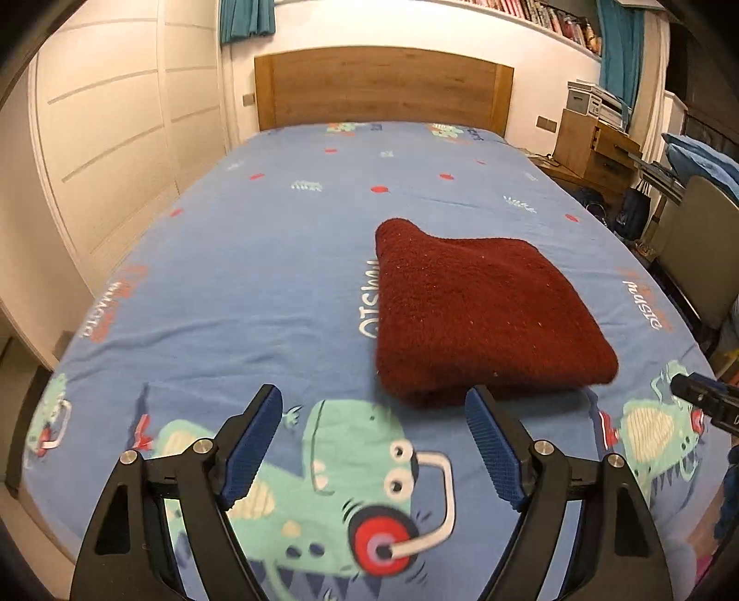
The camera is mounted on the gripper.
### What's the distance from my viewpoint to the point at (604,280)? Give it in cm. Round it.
About 43cm.

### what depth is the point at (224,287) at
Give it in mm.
About 369mm.

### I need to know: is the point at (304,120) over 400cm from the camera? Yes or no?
No.

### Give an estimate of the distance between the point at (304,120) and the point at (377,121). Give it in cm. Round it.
About 45cm.

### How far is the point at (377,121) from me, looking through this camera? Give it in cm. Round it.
About 147cm.

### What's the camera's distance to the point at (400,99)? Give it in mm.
About 1376mm.

